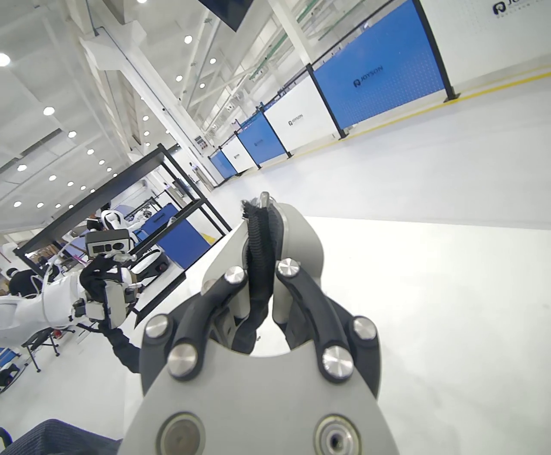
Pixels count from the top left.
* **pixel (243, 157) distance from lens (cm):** 478
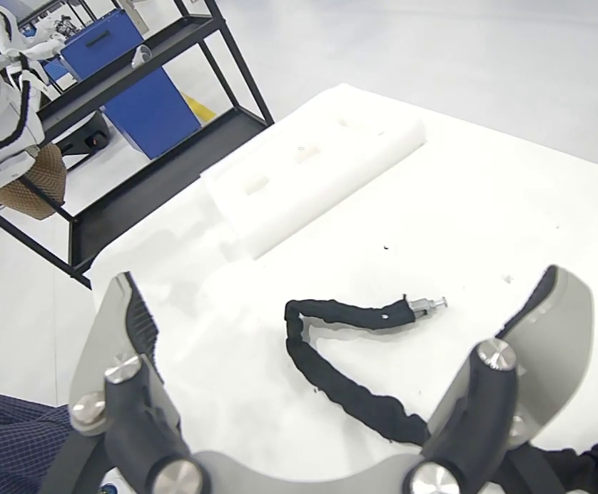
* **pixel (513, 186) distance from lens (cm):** 38
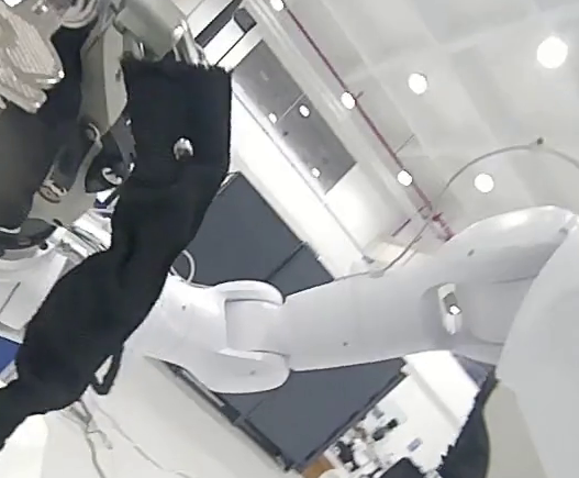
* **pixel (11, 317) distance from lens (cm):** 34
